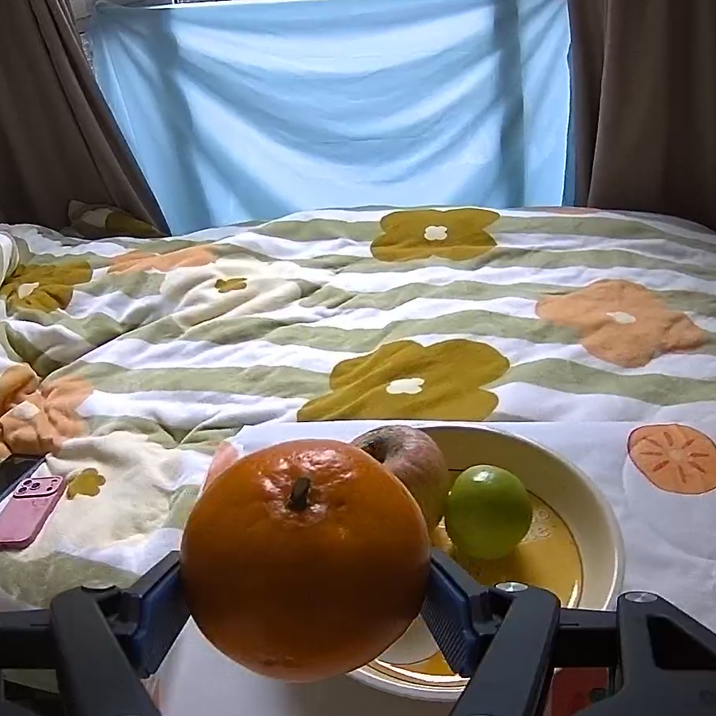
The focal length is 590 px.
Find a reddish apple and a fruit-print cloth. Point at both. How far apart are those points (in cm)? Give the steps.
Reddish apple: at (415, 458), depth ≈ 32.7 cm
Fruit-print cloth: at (712, 537), depth ≈ 32.4 cm
Offset across the image ≈ 21.9 cm
Depth offset = 32.7 - 32.4 = 0.3 cm
Total distance = √(offset across the image² + depth offset²) = √(21.9² + 0.3²) = 21.9 cm
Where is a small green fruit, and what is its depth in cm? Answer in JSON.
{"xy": [488, 511], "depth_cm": 31.5}
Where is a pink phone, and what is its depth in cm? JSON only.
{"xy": [27, 511], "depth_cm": 71.0}
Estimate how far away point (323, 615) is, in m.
0.12
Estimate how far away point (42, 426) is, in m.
0.87
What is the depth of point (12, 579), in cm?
61.9
